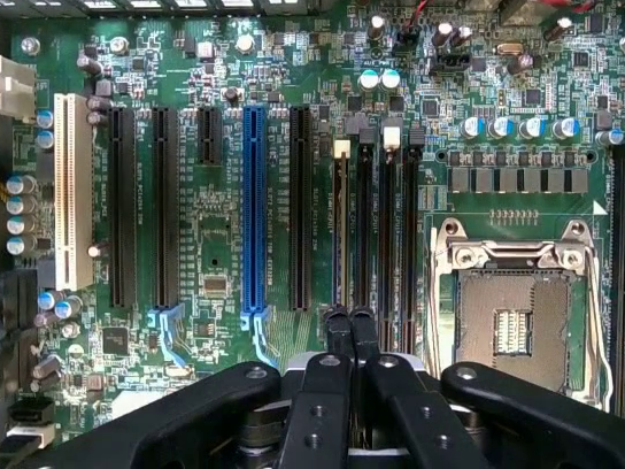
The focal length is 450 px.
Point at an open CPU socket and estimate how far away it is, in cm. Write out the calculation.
Position in the image: (509, 320)
Edge pixels: (427, 313), (599, 315)
Size in the image = sqrt((599 - 427)^2 + (315 - 313)^2) = 172 px
True size: about 7.6 cm
Distance from the camera = focal length * true size / size in the image = 450 * 7.6 / 172 = 19.9 cm
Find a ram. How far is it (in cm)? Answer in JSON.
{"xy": [342, 228], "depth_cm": 20.1}
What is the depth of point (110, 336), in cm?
21.0
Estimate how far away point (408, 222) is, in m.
0.199
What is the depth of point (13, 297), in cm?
19.3
